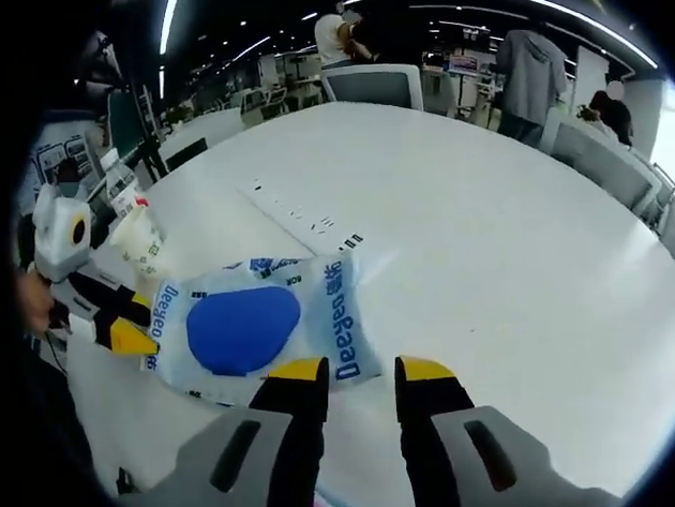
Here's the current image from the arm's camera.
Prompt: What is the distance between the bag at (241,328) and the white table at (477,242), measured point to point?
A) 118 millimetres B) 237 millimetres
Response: B

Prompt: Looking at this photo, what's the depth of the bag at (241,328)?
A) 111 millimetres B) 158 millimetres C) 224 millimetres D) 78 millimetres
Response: B

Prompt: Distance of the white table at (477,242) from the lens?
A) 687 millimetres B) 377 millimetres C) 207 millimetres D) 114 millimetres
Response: C

